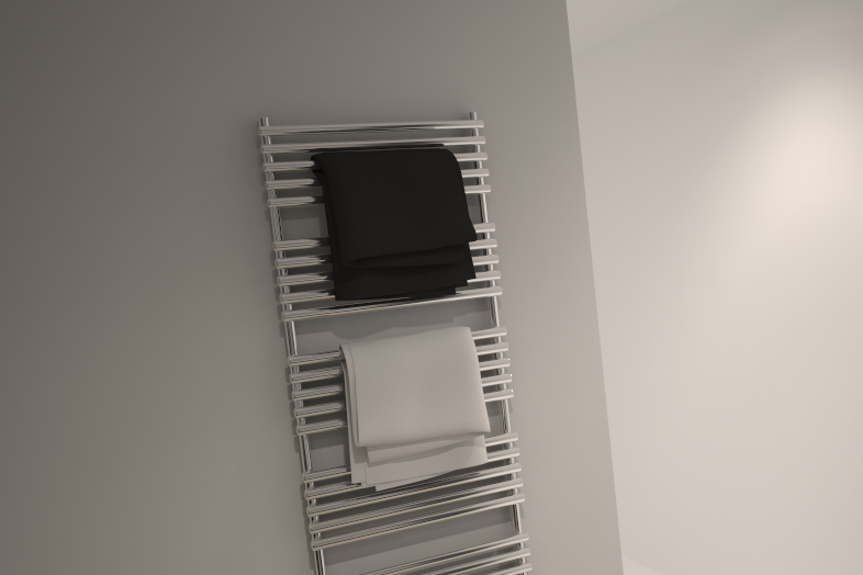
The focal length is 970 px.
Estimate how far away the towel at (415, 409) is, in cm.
201.4
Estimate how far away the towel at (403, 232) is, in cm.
197.7
